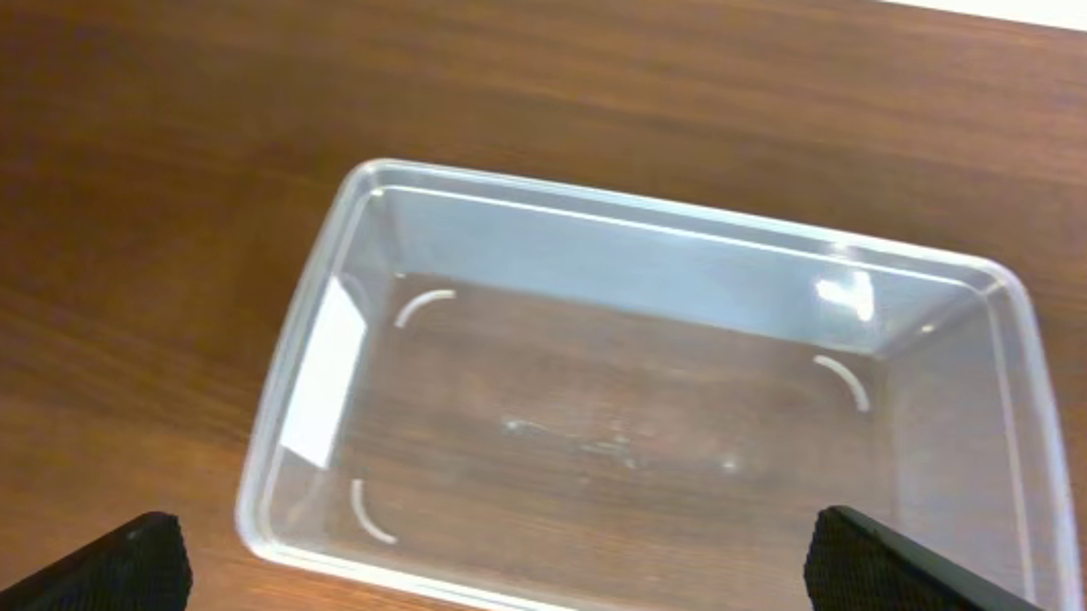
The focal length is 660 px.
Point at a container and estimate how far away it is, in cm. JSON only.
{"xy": [596, 374], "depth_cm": 38.1}
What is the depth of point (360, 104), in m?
0.459
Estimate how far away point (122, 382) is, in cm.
37.6
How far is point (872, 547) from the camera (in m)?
0.081
